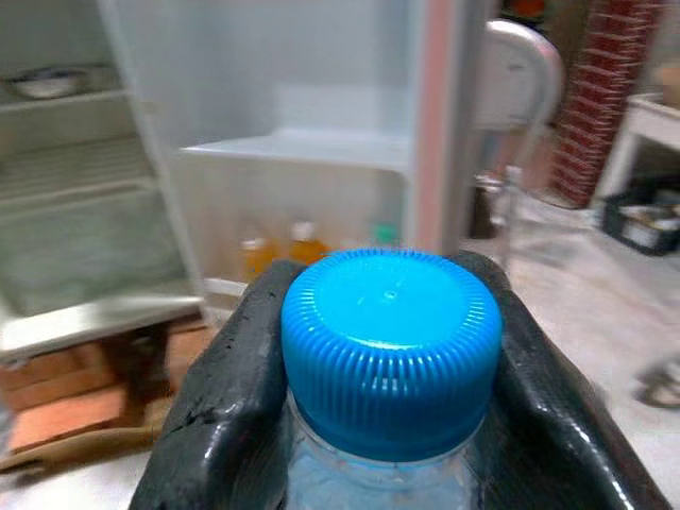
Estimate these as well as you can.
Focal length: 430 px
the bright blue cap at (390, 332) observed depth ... 0.060 meters
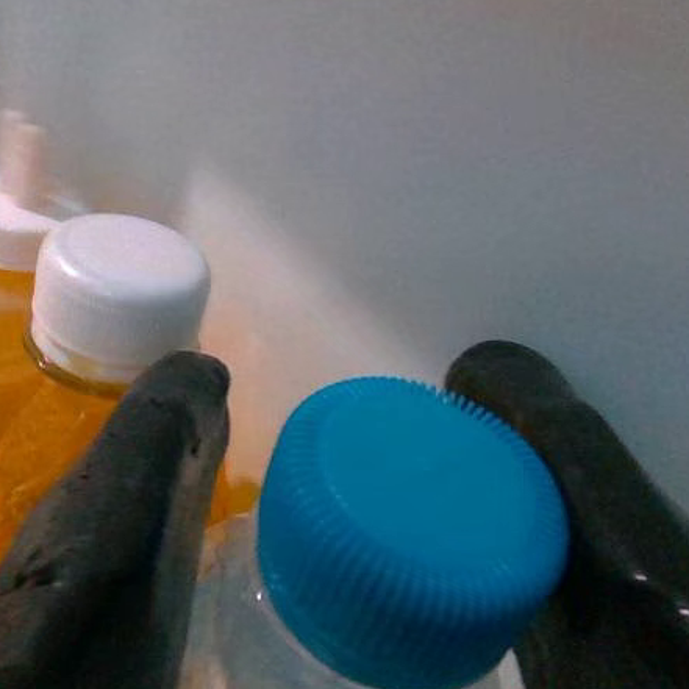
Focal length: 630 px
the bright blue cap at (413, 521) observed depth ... 0.062 meters
